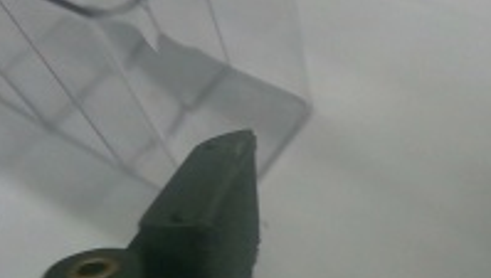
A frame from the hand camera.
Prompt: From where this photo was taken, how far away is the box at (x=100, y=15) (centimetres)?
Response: 11.4 centimetres.

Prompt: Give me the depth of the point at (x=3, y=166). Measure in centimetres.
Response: 21.6 centimetres.

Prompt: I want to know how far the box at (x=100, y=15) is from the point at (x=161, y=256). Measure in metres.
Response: 0.058 metres.

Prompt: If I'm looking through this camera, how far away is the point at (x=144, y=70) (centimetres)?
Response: 13.2 centimetres.

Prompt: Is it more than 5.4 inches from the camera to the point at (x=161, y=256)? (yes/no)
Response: No.

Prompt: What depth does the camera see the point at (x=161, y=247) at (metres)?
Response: 0.076 metres.

